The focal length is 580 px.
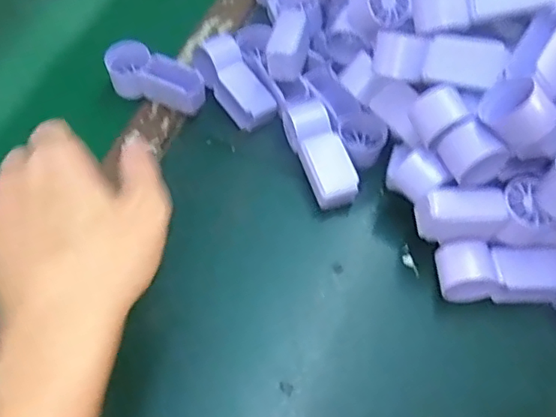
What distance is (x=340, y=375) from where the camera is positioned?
41.5 cm

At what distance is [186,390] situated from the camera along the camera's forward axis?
0.407m

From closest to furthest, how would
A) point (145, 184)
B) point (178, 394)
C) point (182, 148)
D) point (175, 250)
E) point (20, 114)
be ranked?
point (145, 184) → point (178, 394) → point (175, 250) → point (182, 148) → point (20, 114)

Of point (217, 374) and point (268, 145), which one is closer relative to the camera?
point (217, 374)

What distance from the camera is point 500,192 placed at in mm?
417

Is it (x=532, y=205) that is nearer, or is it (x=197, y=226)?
(x=532, y=205)

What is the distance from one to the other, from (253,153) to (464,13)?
0.197 meters

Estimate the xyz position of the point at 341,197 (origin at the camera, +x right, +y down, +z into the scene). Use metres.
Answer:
(0.051, -0.009, 0.467)

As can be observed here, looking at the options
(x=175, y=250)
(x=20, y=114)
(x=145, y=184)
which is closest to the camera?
(x=145, y=184)

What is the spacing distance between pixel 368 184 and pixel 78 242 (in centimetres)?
28.3

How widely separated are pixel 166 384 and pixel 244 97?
24.5 centimetres

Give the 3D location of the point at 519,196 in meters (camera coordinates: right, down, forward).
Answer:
(0.166, -0.008, 0.411)

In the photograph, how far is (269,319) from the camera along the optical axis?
0.438 m

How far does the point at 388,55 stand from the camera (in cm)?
42.6

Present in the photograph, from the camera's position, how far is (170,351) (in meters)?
0.416

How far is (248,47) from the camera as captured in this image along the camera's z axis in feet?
1.759

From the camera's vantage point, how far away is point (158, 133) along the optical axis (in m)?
0.512

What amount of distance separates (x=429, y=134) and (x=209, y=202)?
180 millimetres

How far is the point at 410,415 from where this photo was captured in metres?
0.401

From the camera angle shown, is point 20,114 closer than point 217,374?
No

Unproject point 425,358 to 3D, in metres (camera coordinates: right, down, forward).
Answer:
(0.104, 0.106, 0.419)

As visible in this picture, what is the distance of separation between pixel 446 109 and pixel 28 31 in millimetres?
463
